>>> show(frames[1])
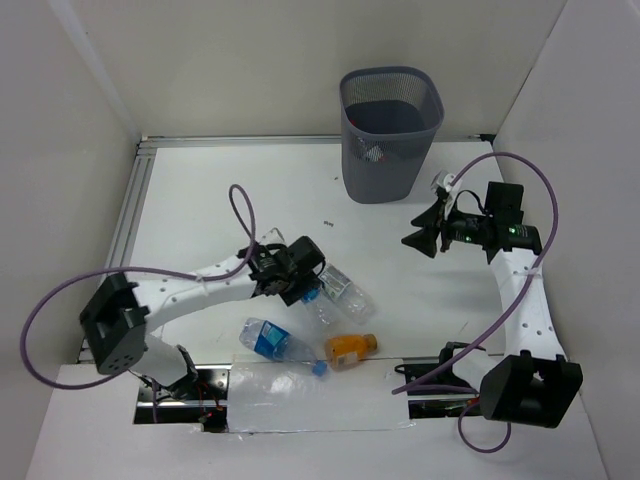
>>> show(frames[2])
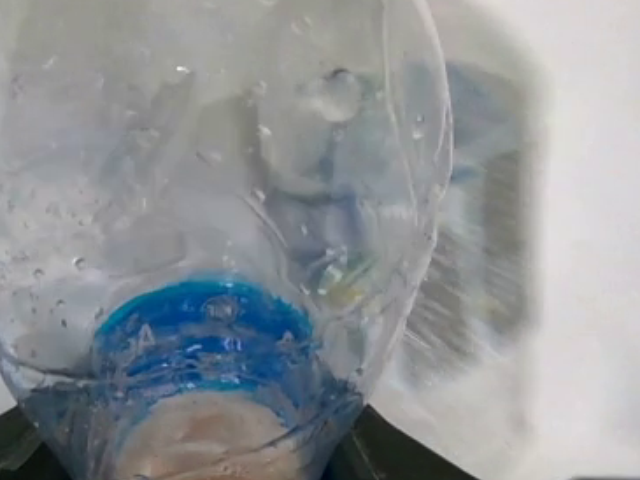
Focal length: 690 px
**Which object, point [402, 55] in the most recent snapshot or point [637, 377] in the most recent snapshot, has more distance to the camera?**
point [637, 377] in the most recent snapshot

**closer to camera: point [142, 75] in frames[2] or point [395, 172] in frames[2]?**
point [142, 75] in frames[2]

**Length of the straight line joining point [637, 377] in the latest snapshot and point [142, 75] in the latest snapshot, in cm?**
32.6 cm

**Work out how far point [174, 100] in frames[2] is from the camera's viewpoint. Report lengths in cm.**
19.5 cm

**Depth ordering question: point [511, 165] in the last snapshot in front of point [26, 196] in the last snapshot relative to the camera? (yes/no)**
no

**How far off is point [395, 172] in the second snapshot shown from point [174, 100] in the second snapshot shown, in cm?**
8.4 cm

